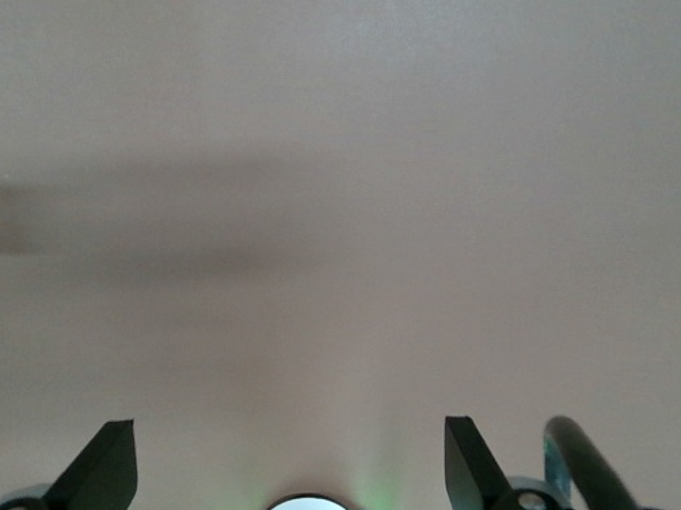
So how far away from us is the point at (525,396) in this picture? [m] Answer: 0.688 meters
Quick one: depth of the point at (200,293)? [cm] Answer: 62.1 centimeters
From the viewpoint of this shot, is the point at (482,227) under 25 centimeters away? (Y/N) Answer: N
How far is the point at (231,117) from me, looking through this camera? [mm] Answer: 557 millimeters
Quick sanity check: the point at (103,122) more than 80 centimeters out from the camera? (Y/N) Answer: N
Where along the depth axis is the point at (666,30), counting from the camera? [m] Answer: 0.550 meters
